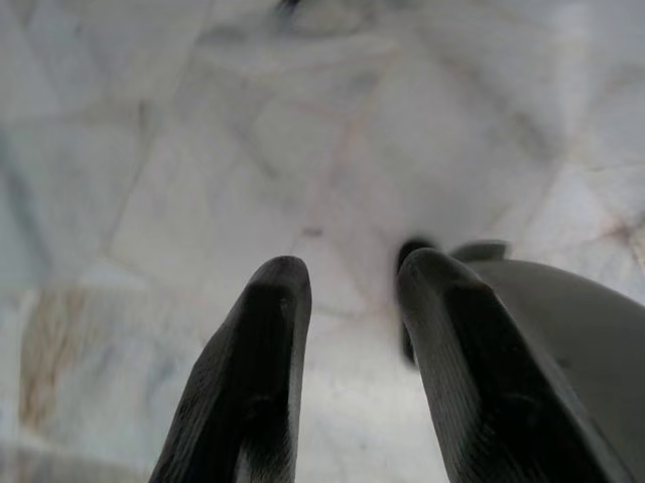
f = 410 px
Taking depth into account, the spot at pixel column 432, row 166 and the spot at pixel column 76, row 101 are 716 mm apart.
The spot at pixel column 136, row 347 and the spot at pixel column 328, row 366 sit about 347 mm from each other.
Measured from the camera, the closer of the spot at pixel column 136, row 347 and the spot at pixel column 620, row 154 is the spot at pixel column 620, row 154.
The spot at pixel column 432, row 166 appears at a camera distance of 645 mm.
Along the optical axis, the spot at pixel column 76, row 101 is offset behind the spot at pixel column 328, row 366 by 154 mm.
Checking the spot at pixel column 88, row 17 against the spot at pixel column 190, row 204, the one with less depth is the spot at pixel column 190, row 204.
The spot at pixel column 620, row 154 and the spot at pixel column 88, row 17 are 999 mm apart.
